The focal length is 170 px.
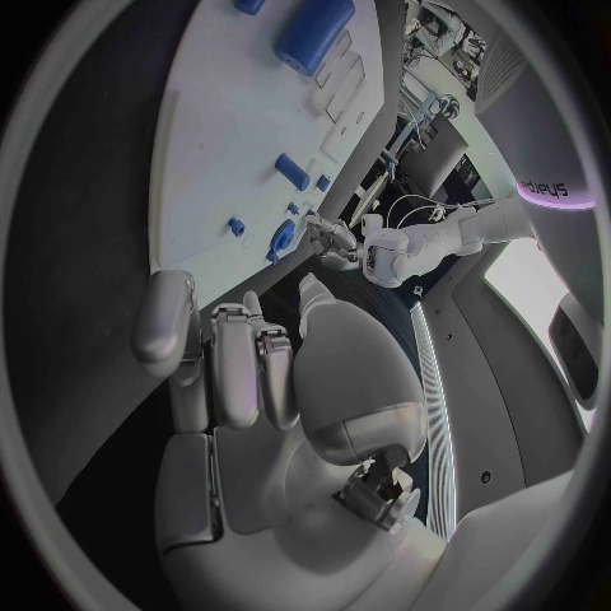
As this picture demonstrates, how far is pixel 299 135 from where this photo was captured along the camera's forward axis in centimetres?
15.9

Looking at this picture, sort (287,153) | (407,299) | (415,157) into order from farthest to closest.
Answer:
(407,299) → (415,157) → (287,153)

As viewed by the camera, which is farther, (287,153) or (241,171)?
(287,153)

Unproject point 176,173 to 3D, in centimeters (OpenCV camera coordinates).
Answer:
(-7.6, -6.4, 7.6)

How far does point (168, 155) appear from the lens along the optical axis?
0.06 meters

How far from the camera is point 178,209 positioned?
0.09 m

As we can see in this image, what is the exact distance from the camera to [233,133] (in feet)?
0.30

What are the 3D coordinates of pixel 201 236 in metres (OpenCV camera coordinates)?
(-0.087, -0.048, 0.131)

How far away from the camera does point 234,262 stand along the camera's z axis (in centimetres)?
24.2

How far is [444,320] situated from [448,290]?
49.2 cm

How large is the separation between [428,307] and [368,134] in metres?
3.02

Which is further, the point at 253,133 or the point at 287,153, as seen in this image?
the point at 287,153

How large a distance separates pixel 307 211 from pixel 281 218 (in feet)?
0.35

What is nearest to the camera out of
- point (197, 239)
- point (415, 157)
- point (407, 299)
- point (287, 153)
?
point (197, 239)

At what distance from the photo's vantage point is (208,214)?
12.2 centimetres

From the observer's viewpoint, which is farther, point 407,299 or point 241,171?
point 407,299

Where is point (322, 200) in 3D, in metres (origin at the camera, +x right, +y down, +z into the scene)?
(0.054, -0.208, 0.395)

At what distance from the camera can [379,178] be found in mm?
1445

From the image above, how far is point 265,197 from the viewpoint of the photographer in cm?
18.0

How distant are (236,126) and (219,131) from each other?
14mm

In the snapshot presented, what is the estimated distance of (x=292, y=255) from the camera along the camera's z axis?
51.9 centimetres

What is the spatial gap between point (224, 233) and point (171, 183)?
8.1 cm
